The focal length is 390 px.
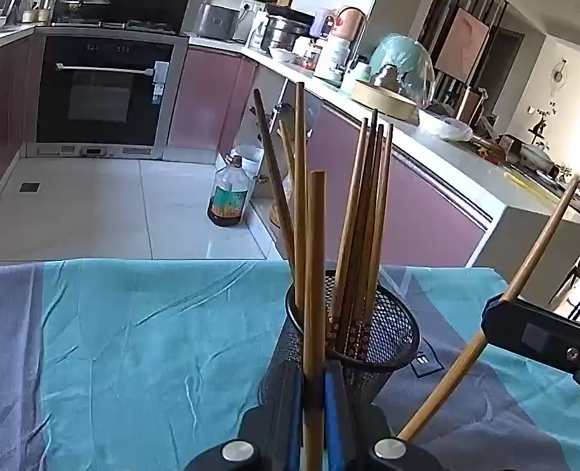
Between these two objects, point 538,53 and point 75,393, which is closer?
point 75,393

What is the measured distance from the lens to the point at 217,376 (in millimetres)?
260

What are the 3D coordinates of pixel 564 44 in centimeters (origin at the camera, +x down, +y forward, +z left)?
(-229.8, 326.5, -305.9)

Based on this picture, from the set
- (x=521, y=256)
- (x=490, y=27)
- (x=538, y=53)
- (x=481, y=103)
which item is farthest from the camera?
(x=538, y=53)

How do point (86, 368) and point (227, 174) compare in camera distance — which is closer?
point (86, 368)

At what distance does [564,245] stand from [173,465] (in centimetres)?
104.4

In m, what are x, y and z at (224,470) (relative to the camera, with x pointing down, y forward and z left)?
(0.044, 0.064, 0.013)

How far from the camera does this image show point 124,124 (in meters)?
1.997

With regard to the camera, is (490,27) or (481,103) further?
(490,27)

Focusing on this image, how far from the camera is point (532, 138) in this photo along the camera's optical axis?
3.974m

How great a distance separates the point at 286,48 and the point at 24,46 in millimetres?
1344

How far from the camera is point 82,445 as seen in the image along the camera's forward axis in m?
0.181

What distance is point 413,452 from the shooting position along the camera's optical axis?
6.6 cm

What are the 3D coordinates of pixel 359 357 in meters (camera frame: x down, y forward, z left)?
(0.080, 0.245, -0.046)

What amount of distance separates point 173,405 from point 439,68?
363.3cm

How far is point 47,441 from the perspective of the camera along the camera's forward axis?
17.3cm

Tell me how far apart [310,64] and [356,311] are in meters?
1.667

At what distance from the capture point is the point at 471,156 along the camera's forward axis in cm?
98.7

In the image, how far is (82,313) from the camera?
26.3cm

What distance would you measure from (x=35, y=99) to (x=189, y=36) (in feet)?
2.939

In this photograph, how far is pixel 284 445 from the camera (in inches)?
2.86

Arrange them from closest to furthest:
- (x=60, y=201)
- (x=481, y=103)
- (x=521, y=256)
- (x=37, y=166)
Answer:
(x=521, y=256) < (x=481, y=103) < (x=60, y=201) < (x=37, y=166)

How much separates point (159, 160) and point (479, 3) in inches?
123.47
